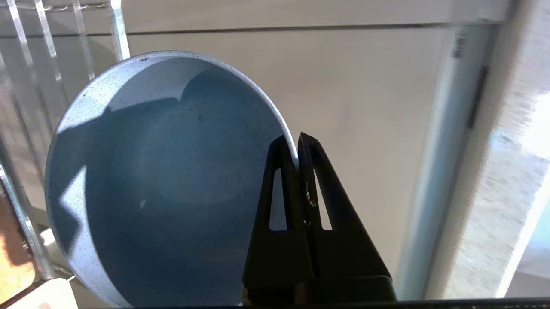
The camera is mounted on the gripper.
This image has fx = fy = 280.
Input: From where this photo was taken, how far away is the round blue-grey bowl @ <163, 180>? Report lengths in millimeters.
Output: 179 mm
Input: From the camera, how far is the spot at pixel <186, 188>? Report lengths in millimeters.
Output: 181 mm
